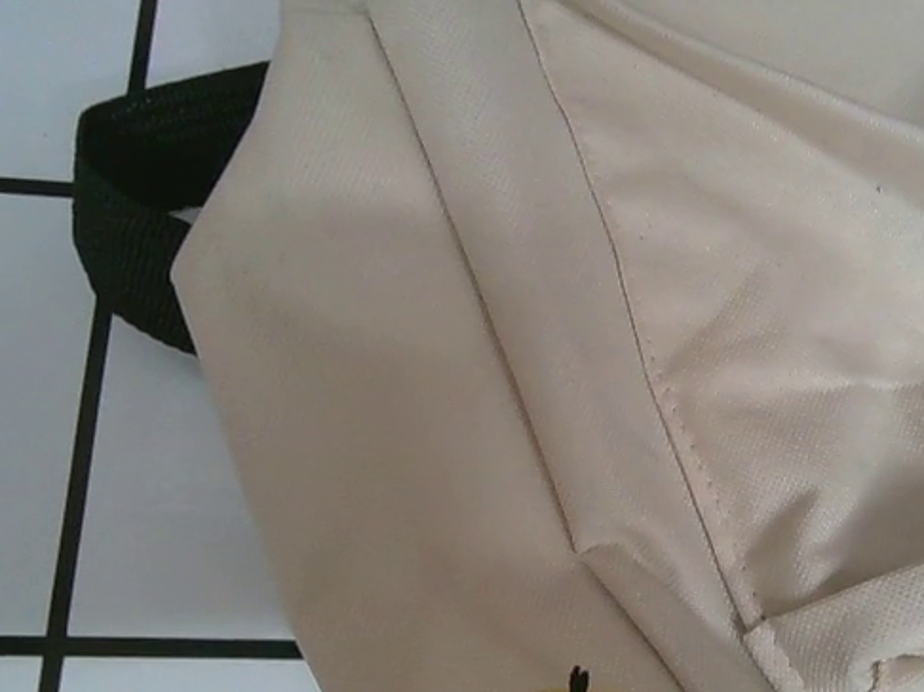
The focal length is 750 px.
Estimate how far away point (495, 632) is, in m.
0.134
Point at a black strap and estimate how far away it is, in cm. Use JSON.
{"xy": [156, 147], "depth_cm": 16.5}
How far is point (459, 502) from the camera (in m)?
0.138
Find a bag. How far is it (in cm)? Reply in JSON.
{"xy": [702, 348], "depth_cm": 14.5}
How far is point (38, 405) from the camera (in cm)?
15.8
